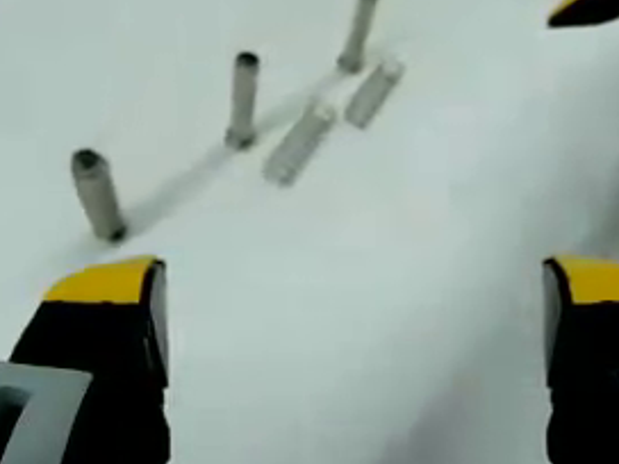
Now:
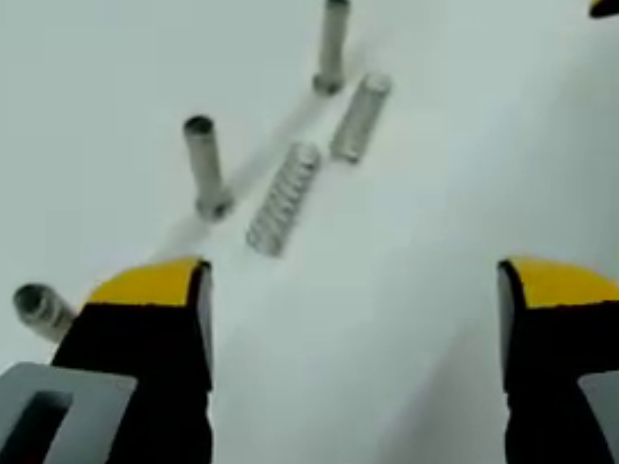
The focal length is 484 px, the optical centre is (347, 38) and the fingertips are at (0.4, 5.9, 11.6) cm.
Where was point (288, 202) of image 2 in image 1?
[301, 150]
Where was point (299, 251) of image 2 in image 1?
[305, 187]
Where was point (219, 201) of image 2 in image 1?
[246, 135]
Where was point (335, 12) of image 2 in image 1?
[366, 1]
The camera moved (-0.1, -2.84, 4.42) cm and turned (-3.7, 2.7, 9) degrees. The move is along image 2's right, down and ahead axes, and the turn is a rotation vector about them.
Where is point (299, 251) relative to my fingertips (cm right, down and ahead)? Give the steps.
Same point in image 1: (305, 187)
Lens distortion: too large to triangulate
Depth: about 18.8 cm
Right of the camera: about -2.0 cm
Down from the camera: about 8.9 cm
From the fingertips = (right, down, depth) - fingertips = (-2.0, 8.9, 18.8) - (0.4, 5.9, 11.6) = (-2.4, 3.0, 7.2) cm
If I closed now, would that point be between the fingertips? no
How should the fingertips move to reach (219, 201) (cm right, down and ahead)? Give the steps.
Same point in image 1: (246, 135)
Lens distortion: too large to triangulate
Depth: about 19.0 cm
Right of the camera: about -5.3 cm
Down from the camera: about 6.8 cm
From the fingertips = (right, down, depth) - fingertips = (-5.3, 6.8, 19.0) - (0.4, 5.9, 11.6) = (-5.7, 0.9, 7.4) cm
If I closed now, would that point be between the fingertips? no
